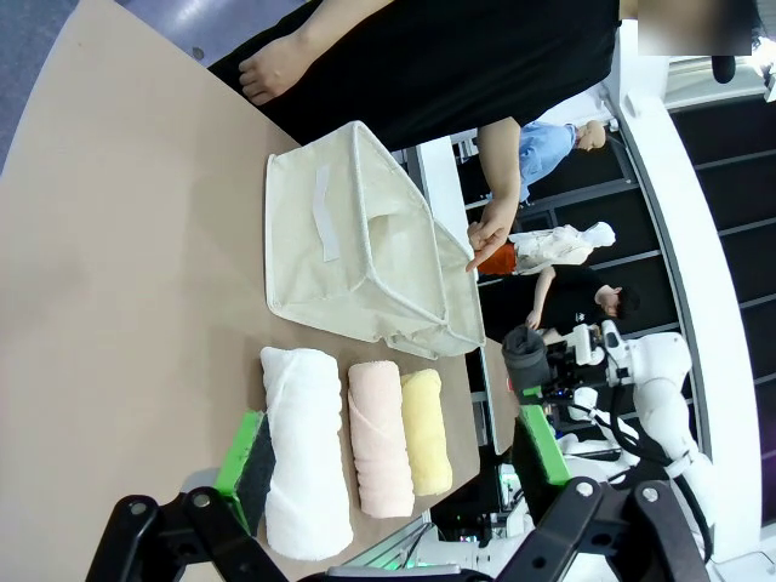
For this photo, is the white towel seen at (x=304, y=450) or the cream towel seen at (x=378, y=438) closer to the camera? -> I'd say the white towel.
Could you work out the distance between the white towel seen at (x=304, y=450) and the yellow towel seen at (x=424, y=429) (cm)? -> 35 cm
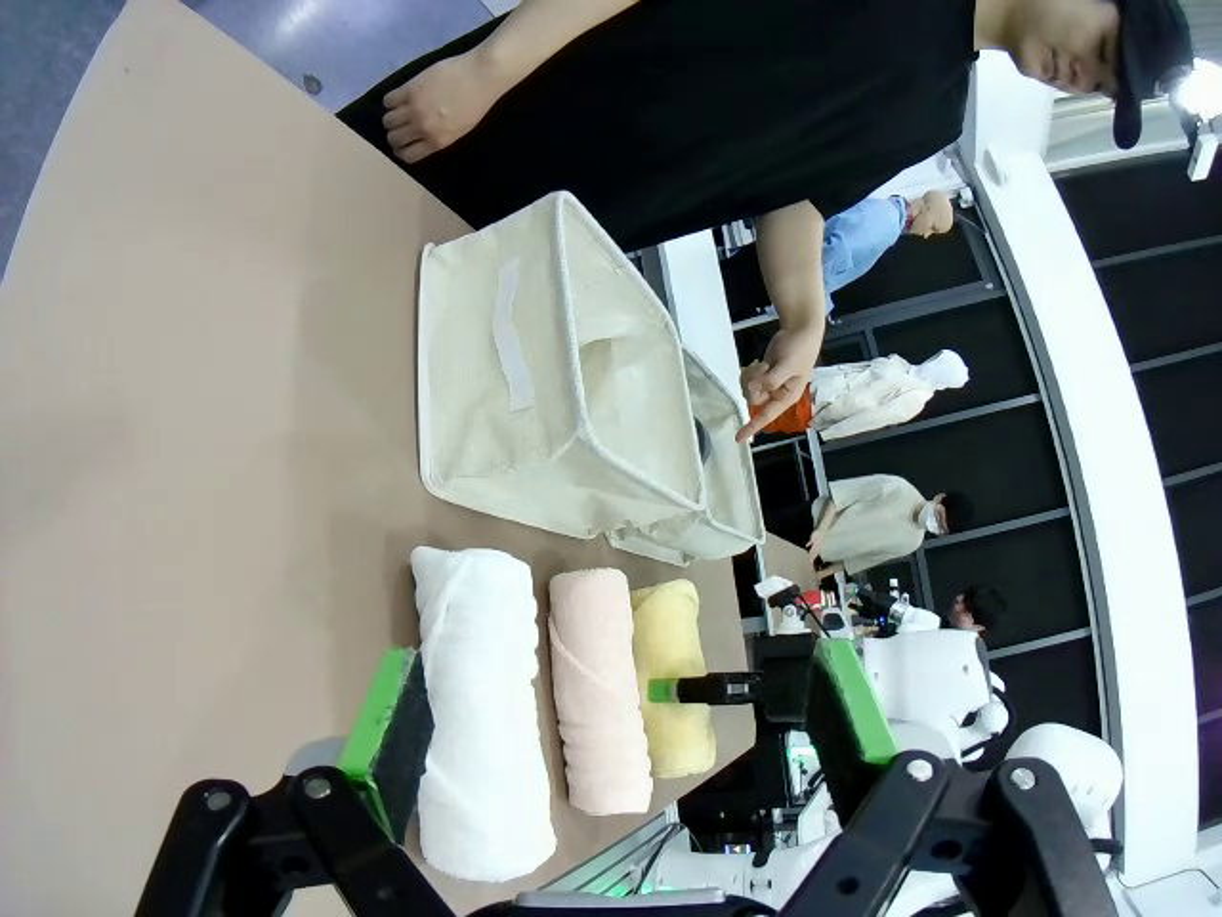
For this photo, is the pale yellow rolled towel seen at (x=673, y=640) or the cream rolled towel seen at (x=596, y=690) closer to the camera? -> I'd say the cream rolled towel.
Could you work out the distance between the pale yellow rolled towel seen at (x=673, y=640) and the white rolled terry towel seen at (x=476, y=717) (cm)? -> 36 cm
